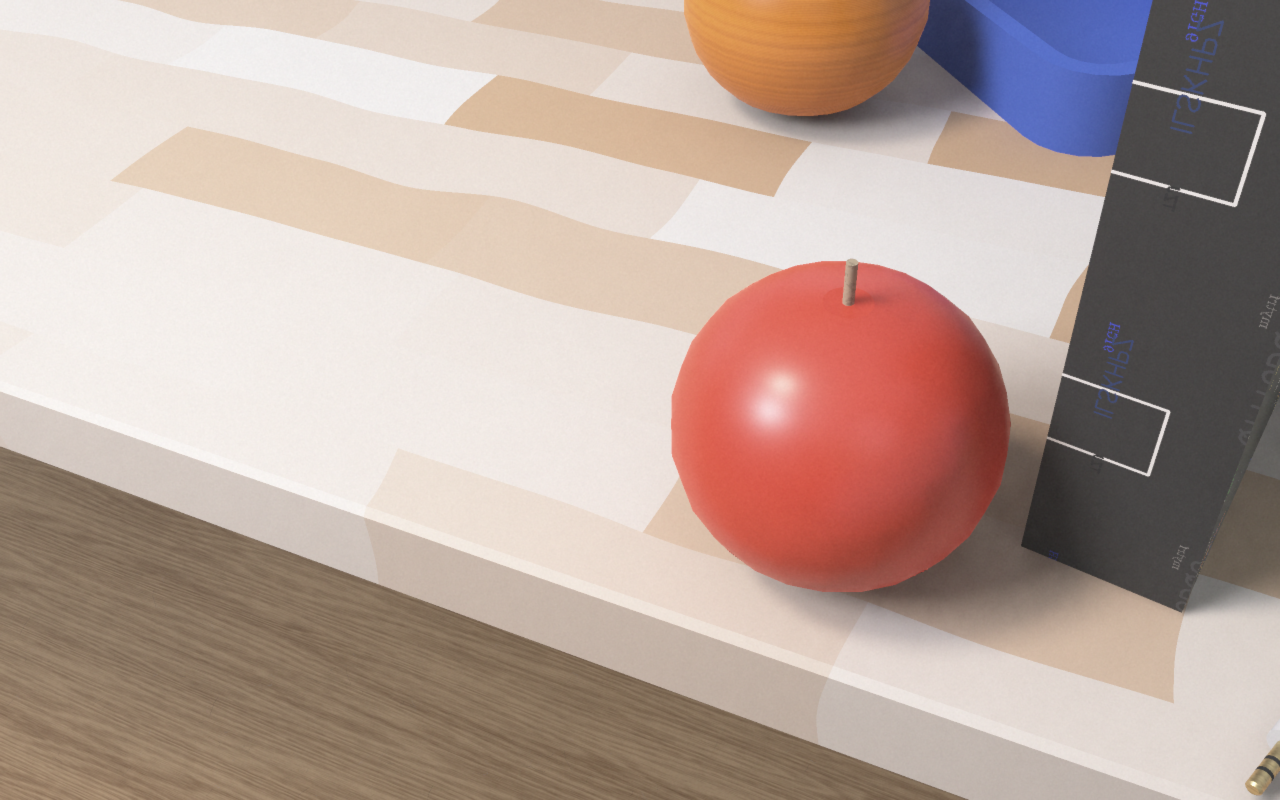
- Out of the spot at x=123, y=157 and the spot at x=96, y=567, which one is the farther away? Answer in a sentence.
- That would be the spot at x=96, y=567.
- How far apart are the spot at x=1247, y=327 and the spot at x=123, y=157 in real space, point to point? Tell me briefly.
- Just about 372 mm.
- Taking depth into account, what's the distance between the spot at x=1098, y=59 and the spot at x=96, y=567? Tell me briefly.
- Roughly 1222 mm in a straight line.
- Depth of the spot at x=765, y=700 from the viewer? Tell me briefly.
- 302 mm from the camera.
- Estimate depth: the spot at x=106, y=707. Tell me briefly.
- Roughly 1261 mm from the viewpoint.
